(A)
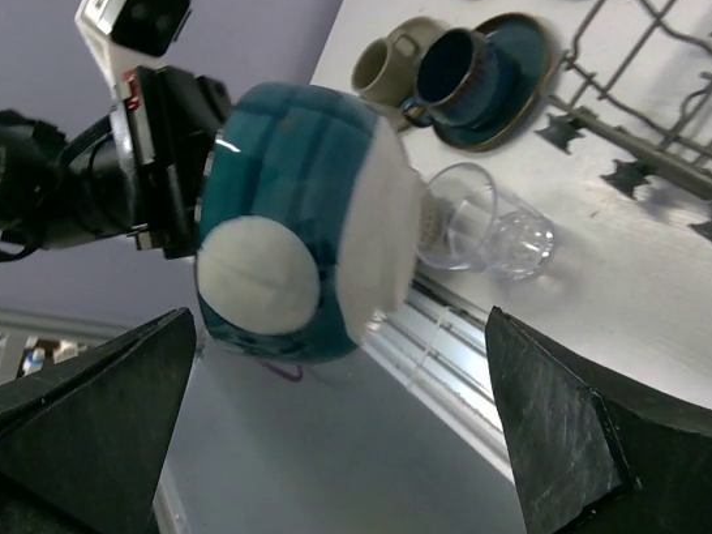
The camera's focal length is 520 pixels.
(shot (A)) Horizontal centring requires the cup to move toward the left.
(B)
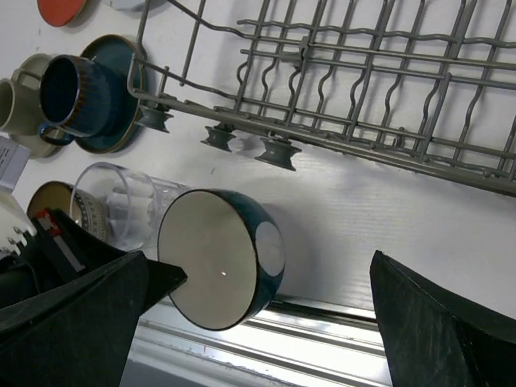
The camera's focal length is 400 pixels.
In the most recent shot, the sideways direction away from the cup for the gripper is right.
